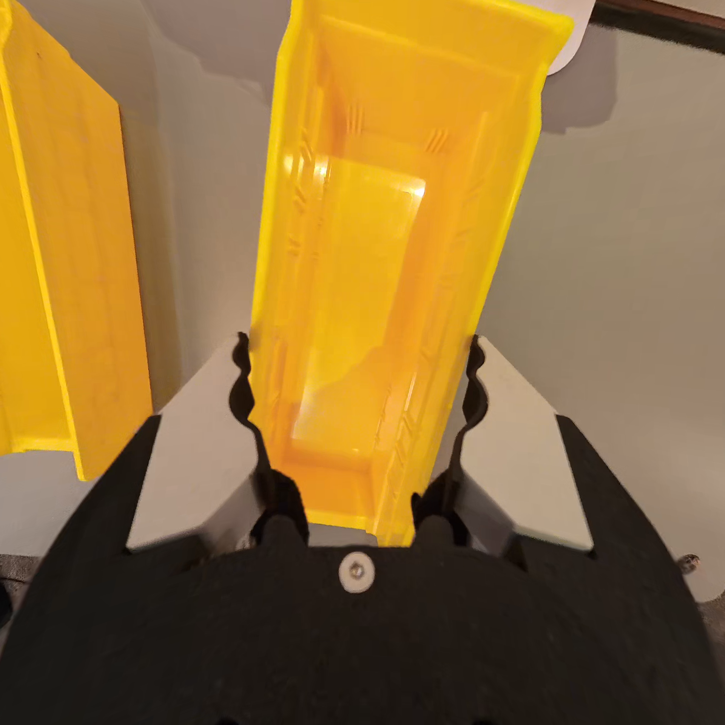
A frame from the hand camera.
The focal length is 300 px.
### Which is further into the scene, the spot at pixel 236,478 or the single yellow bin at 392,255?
single yellow bin at 392,255

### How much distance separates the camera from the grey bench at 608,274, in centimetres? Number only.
29.4

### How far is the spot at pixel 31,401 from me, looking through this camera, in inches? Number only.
10.3

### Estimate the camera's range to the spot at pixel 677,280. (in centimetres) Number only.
29.8

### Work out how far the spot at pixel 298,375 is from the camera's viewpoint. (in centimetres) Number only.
24.0

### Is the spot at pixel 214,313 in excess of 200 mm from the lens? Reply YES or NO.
YES

